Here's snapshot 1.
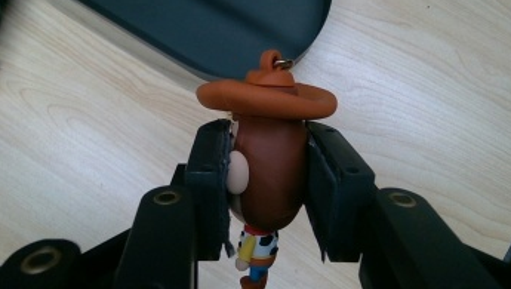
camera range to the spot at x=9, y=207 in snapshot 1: 27.1 centimeters.
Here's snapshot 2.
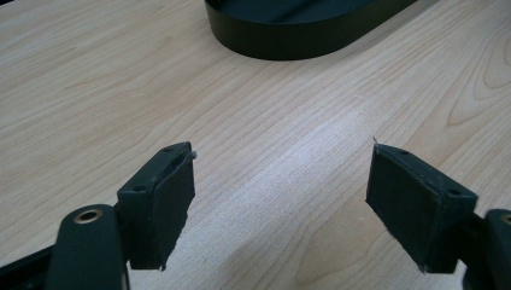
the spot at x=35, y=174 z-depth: 16.7 centimeters.
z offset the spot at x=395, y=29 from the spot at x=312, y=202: 7.7 centimeters.
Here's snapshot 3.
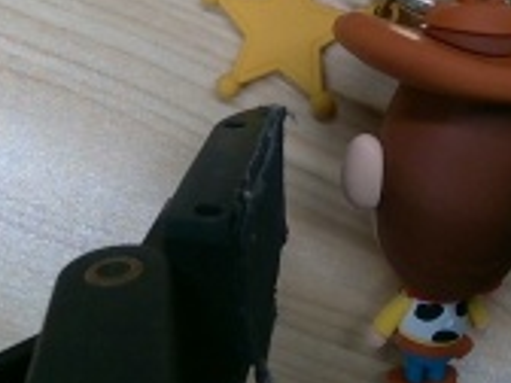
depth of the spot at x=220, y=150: 8.5 centimeters.
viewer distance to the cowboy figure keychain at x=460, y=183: 8.4 centimeters.
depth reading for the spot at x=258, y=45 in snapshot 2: 20.1 centimeters.
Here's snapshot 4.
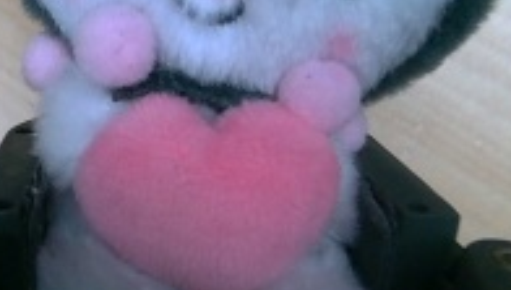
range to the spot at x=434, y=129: 21.1 centimeters.
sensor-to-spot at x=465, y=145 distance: 21.3 centimeters.
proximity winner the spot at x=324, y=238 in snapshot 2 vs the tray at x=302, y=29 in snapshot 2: The spot at x=324, y=238 in snapshot 2.
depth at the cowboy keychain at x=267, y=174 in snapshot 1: 9.0 centimeters.
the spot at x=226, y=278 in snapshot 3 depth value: 7.3 centimeters.
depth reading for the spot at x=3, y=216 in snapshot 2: 15.2 centimeters.
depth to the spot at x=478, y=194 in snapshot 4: 21.5 centimeters.
